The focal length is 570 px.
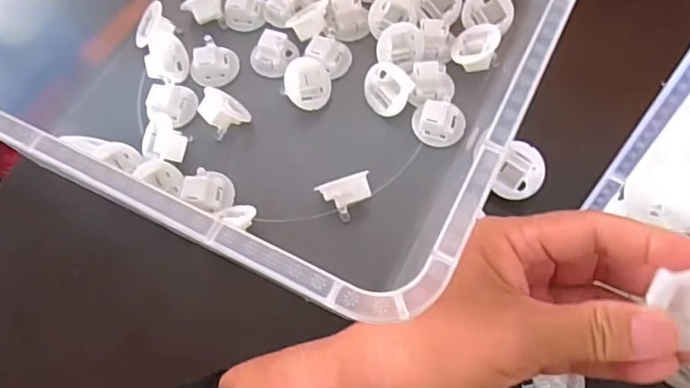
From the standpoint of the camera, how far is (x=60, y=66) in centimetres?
42.6

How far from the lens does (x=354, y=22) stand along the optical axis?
39.7 centimetres

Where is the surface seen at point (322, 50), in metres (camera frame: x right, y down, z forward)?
(-0.015, -0.095, 0.377)

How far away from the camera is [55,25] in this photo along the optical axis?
41.4 cm

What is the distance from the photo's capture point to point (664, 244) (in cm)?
21.4

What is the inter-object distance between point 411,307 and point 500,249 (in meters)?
0.068

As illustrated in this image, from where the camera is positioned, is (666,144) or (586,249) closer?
(586,249)

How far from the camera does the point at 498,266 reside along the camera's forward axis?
222mm

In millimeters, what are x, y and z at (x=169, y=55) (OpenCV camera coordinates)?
(-118, -93, 384)

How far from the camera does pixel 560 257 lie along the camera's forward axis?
0.228 meters

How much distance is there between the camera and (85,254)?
0.358m

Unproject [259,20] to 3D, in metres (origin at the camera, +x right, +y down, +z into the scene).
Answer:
(-0.061, -0.123, 0.406)

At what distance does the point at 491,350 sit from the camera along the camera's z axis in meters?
0.201

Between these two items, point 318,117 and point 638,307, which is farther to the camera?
point 318,117

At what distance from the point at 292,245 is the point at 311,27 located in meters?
0.151

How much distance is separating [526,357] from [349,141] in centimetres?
20.4

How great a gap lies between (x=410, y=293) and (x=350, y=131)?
0.700 ft

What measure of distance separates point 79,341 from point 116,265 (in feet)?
0.161

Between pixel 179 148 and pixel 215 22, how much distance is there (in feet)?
0.362

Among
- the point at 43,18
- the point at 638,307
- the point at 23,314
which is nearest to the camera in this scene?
the point at 638,307

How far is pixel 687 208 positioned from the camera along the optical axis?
0.819 ft

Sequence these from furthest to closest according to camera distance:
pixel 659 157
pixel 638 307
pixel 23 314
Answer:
pixel 23 314 > pixel 659 157 > pixel 638 307

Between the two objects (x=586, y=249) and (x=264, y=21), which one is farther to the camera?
(x=264, y=21)
